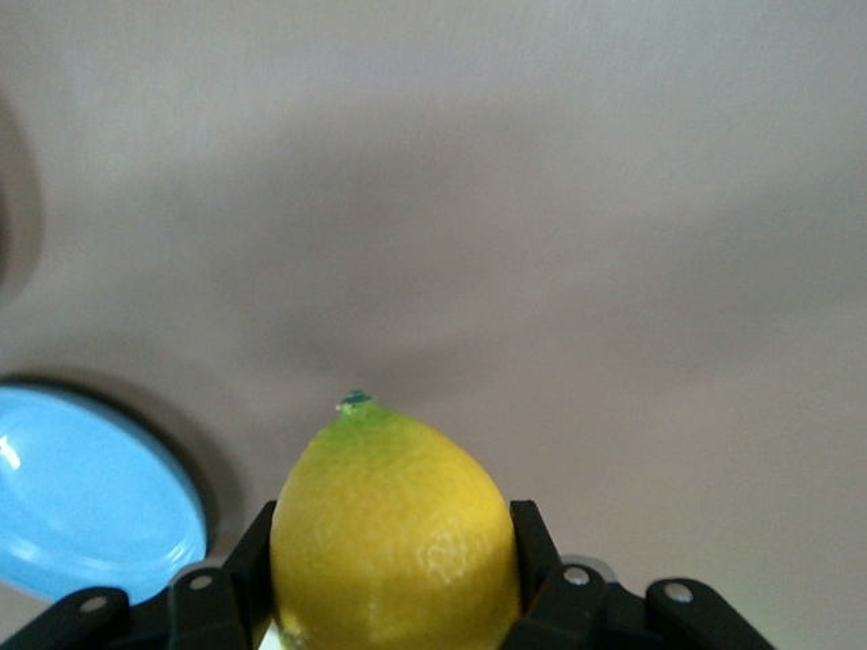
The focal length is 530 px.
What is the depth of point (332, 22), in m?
0.21
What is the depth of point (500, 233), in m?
0.25
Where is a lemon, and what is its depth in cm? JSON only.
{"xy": [393, 534], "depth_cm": 11.3}
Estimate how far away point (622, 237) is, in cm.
24.5
